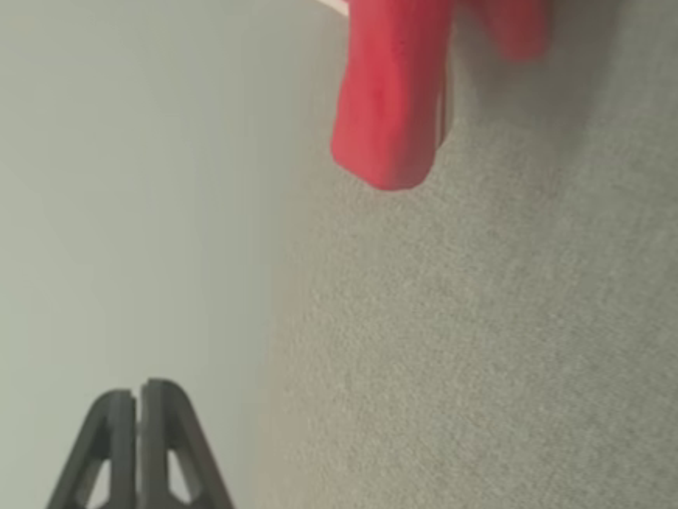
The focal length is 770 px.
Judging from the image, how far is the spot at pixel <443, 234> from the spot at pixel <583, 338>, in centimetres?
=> 7.1cm
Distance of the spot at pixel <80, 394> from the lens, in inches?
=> 34.3in
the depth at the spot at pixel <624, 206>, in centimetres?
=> 20.0cm
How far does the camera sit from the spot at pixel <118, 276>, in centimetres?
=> 82.8cm
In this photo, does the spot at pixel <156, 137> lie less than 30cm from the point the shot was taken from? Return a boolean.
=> false
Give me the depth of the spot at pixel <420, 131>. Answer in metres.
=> 0.196m
